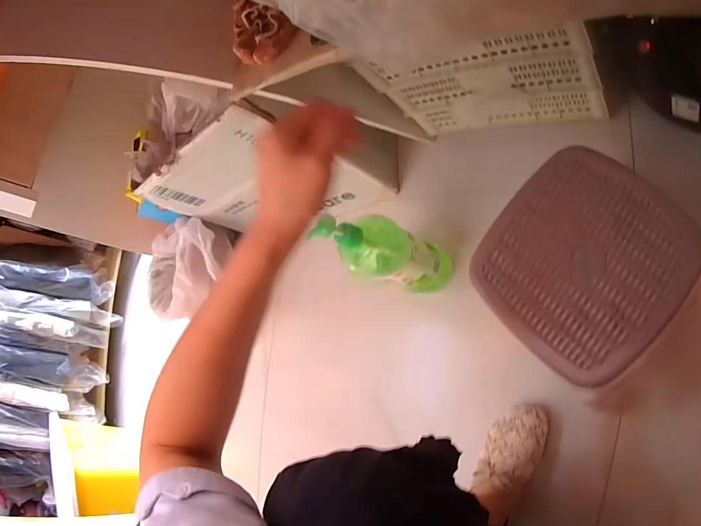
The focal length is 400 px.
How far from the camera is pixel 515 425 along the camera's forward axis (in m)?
0.528

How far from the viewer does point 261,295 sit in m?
0.315

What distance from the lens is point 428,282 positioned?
68.1cm

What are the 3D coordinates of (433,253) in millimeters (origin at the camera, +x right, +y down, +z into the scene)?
(139, -16, 664)

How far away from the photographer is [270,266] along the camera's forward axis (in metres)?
0.308

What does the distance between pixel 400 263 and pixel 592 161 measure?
1.122 ft

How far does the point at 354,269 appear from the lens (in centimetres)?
63.7

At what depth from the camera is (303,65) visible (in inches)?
14.10

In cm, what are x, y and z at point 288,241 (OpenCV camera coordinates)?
(-4.7, -1.7, 30.4)

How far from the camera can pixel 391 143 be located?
88.1 cm

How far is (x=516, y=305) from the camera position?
385 millimetres

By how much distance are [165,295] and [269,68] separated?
0.780 meters

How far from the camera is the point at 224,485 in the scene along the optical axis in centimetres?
25.0

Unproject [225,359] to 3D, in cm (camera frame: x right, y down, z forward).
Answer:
(-10.0, 7.4, 30.3)
